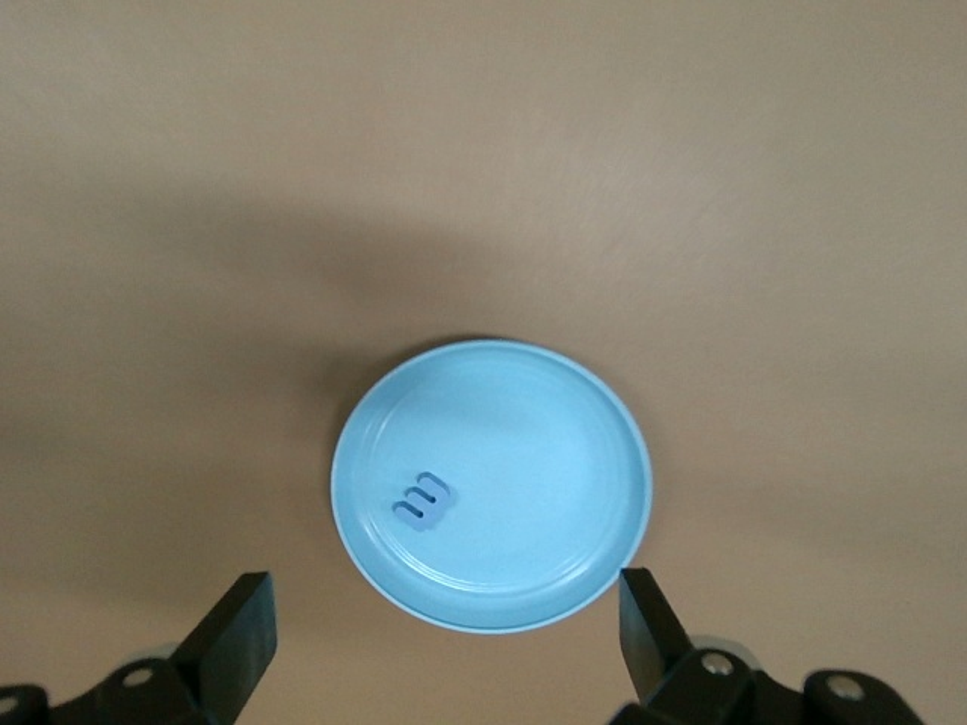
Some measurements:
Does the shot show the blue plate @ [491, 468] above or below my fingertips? above
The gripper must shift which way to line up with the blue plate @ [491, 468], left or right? right
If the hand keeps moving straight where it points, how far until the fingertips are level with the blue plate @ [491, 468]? 20.8 cm
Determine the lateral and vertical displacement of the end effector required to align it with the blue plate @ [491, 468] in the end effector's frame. 1.6 cm to the right, 3.1 cm down
